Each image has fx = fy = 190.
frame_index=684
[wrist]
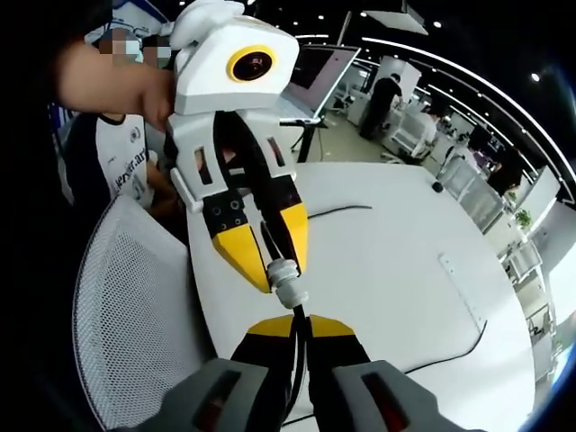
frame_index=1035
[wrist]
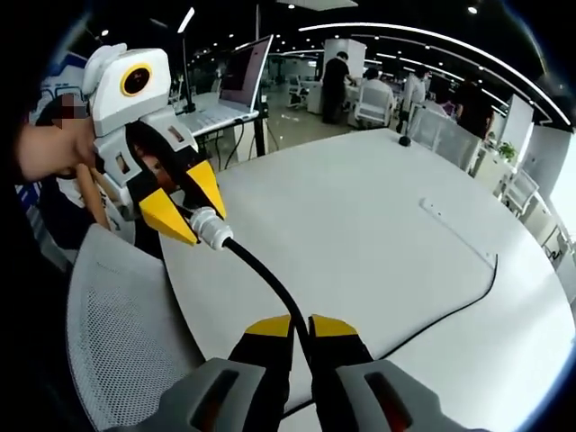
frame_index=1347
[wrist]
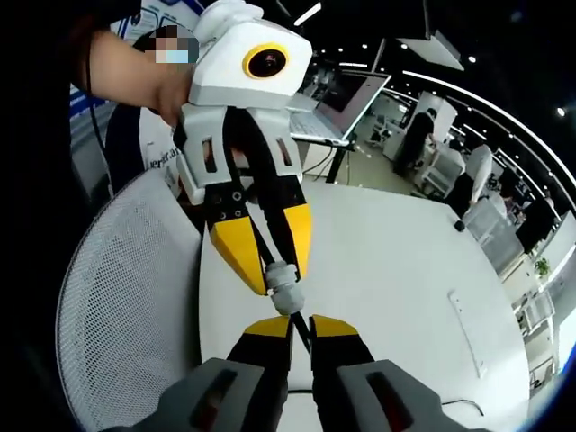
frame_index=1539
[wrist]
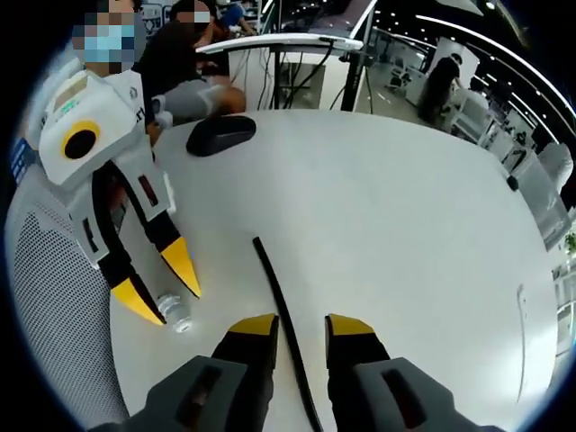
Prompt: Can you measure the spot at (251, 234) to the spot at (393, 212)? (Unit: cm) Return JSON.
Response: {"value_cm": 15.4}

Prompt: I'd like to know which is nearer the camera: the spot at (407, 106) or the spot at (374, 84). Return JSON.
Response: {"value": "spot at (407, 106)"}

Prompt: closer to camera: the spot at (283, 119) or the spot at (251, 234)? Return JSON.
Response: {"value": "spot at (251, 234)"}

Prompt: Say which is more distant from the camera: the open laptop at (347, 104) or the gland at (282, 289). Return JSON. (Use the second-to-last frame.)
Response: {"value": "open laptop"}

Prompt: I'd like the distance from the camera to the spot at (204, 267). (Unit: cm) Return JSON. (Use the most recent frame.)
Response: {"value_cm": 14.7}

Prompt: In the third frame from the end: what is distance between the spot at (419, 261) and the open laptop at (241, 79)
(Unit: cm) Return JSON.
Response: {"value_cm": 68.5}

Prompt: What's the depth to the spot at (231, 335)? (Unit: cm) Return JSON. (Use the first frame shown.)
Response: {"value_cm": 22.7}

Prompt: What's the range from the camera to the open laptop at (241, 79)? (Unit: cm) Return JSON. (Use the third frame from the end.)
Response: {"value_cm": 45.4}

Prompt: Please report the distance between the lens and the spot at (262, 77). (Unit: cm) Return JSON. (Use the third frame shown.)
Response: {"value_cm": 8.8}

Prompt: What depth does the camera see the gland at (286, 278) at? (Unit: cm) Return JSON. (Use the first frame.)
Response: {"value_cm": 11.6}

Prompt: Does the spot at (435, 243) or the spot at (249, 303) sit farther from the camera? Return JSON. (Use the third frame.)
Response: {"value": "spot at (435, 243)"}

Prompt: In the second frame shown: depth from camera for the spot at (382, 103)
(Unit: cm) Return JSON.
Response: {"value_cm": 210.9}

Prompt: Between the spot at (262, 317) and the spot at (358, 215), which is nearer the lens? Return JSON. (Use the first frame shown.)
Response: {"value": "spot at (262, 317)"}

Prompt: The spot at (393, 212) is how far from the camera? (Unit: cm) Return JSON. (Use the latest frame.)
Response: {"value_cm": 19.5}

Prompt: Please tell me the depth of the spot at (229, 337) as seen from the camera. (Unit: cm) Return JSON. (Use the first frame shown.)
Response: {"value_cm": 22.5}

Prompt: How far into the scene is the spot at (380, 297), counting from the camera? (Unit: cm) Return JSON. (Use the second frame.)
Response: {"value_cm": 26.6}

